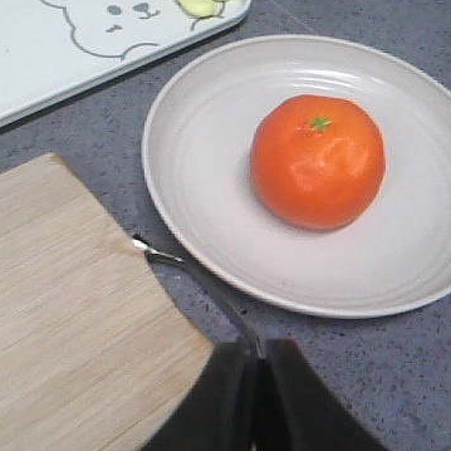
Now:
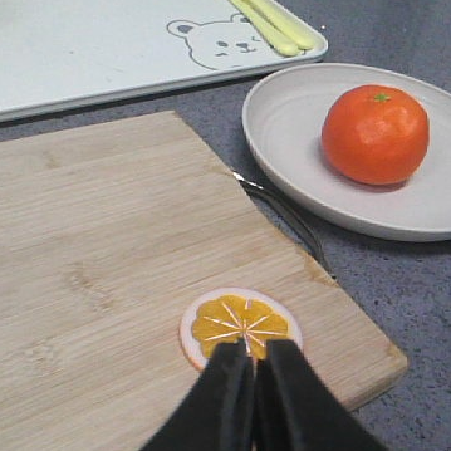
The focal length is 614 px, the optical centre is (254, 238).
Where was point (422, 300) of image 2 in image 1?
[389, 394]
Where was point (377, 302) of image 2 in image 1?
hidden
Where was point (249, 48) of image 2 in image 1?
[150, 11]
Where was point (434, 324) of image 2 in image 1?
[404, 432]
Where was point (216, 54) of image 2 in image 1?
[107, 30]
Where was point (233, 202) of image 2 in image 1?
[140, 301]
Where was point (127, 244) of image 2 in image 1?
[2, 406]
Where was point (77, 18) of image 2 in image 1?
out of view
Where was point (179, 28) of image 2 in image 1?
out of view
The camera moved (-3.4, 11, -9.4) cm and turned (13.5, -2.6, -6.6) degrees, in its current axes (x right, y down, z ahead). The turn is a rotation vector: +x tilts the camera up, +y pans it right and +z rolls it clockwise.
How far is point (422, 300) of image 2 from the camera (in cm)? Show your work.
Match in image 1: (389, 394)
Lens distortion: small
With the camera's turn undone = (389, 394) rotated by (-13.5, 2.6, 6.6) degrees = (404, 582)
Parallax in y = 582 - 300 = 282 px
Pixels from centre = 582 - 238 = 344 px
Depth = (focal length * move down - pixels from centre * move ahead) / parallax = (614 * 11 - 344 * (-9.4)) / 282 = (6754 - (-3233.6)) / 282 = 9987.6 / 282 = 35.4 cm
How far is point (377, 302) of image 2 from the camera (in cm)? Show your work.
Match in image 1: hidden, so can't triangulate
Depth by eye: about 34.7 cm
